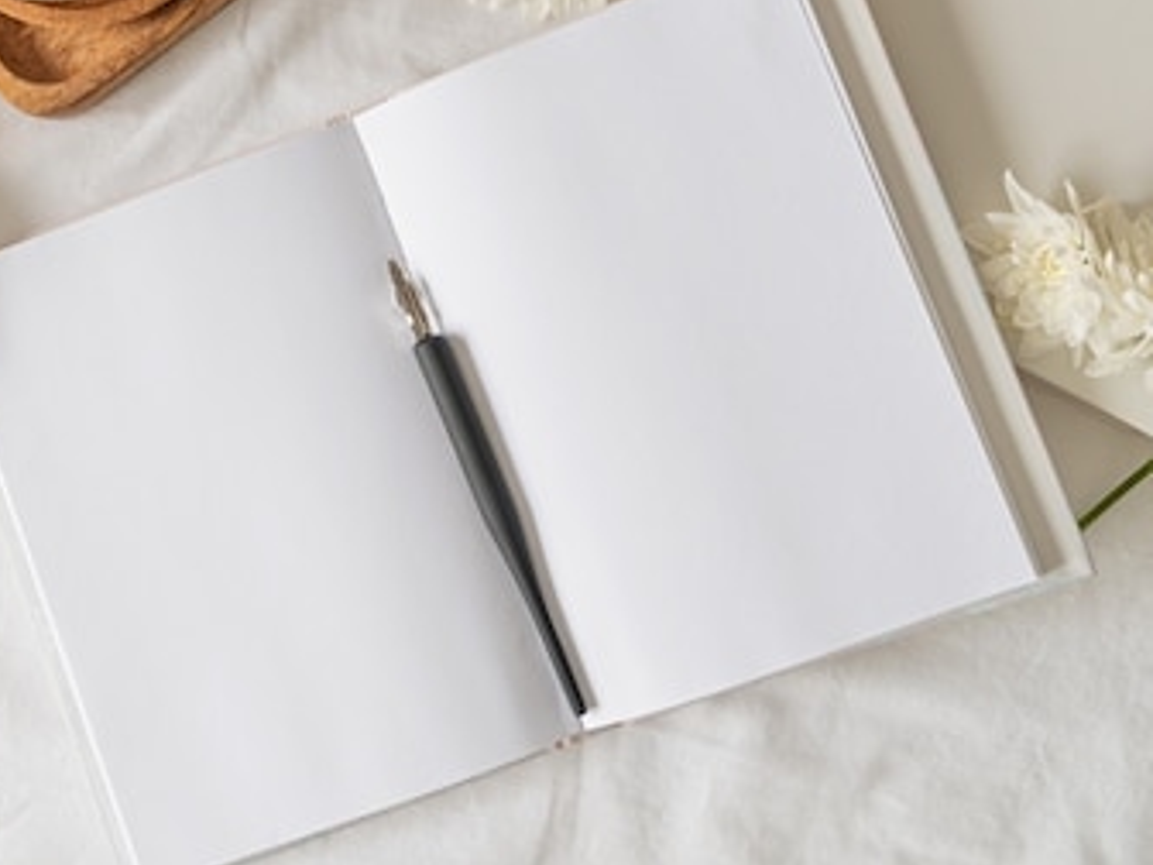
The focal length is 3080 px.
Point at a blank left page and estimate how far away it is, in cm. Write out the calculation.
Location: (245, 506)
Edge pixels: (142, 197), (355, 815)
Span in pixels = sqrt((355 - 142)^2 + (815 - 197)^2) = 654 px
Real span ≈ 20.9 cm
Depth = focal length * real span / span in pixels = 3080 * 20.9 / 654 = 98.4 cm
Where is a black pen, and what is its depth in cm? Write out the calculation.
Location: (482, 471)
Edge pixels: (396, 262), (585, 712)
Span in pixels = sqrt((585 - 396)^2 + (712 - 262)^2) = 488 px
Real span ≈ 15.2 cm
Depth = focal length * real span / span in pixels = 3080 * 15.2 / 488 = 95.9 cm
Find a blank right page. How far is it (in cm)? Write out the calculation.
Location: (694, 338)
Edge pixels: (564, 29), (839, 647)
Span in pixels = sqrt((839 - 564)^2 + (647 - 29)^2) = 676 px
Real span ≈ 20.8 cm
Depth = focal length * real span / span in pixels = 3080 * 20.8 / 676 = 94.8 cm
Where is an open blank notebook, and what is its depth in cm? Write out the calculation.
Location: (605, 368)
Edge pixels: (39, 585), (955, 245)
Span in pixels = sqrt((955 - 39)^2 + (585 - 245)^2) = 977 px
Real span ≈ 30.5 cm
Depth = focal length * real span / span in pixels = 3080 * 30.5 / 977 = 96.2 cm
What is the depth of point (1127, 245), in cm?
93.1
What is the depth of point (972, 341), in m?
0.94
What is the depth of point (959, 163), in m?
0.96
